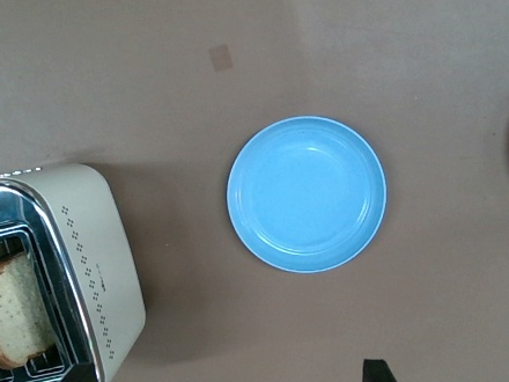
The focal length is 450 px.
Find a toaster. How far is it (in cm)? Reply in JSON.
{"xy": [51, 213], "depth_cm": 41.6}
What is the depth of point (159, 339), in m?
0.620
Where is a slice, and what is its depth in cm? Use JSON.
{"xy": [12, 324], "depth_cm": 41.1}
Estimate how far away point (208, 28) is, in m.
0.550
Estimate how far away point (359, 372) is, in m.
0.626
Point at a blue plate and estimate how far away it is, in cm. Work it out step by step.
Pixel: (308, 184)
Endpoints: (227, 195), (385, 195)
Size in pixels = 385 - 227 = 158 px
Actual size ≈ 19.9 cm
Distance = focal length · actual size / size in pixels = 450 · 19.9 / 158 = 56.7 cm
